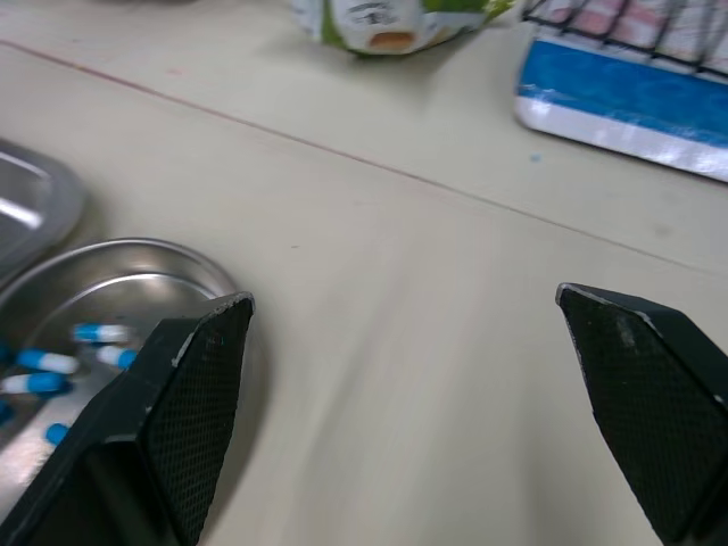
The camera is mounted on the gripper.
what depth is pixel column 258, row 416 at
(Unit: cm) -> 16.8 cm
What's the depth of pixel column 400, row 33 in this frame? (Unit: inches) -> 11.8 in
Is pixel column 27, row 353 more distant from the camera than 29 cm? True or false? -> false
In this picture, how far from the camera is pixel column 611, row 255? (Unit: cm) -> 23.5 cm
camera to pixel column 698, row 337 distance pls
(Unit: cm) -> 6.7 cm
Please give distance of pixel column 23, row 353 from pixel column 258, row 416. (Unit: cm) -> 10.0 cm
